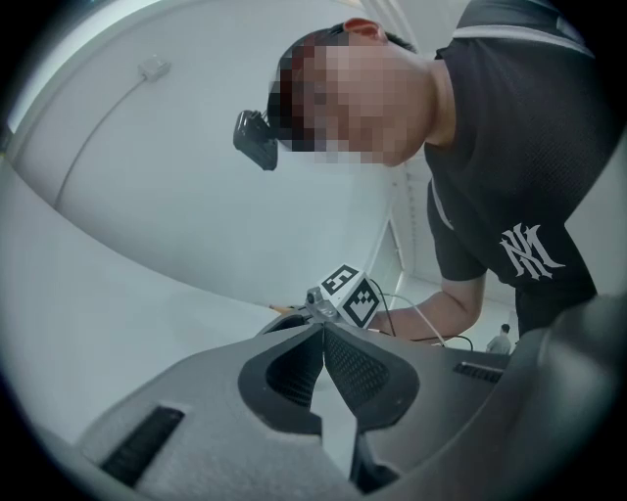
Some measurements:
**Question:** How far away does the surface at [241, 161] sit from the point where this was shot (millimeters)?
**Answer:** 507

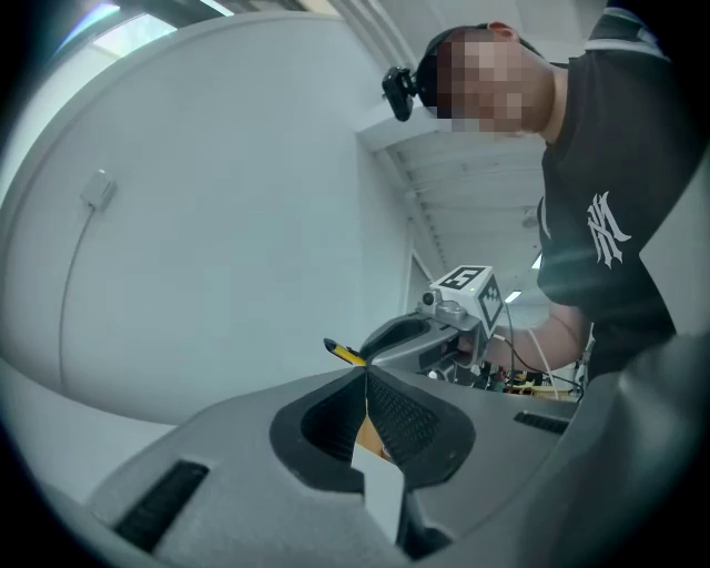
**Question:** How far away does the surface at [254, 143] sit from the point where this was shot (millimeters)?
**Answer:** 528

